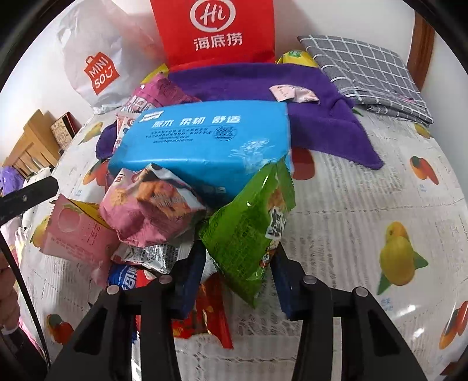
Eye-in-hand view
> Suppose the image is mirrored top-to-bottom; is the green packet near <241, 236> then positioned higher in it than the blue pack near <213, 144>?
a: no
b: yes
b: yes
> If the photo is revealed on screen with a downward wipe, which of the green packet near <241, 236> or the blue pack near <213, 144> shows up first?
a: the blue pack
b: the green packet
a: the blue pack
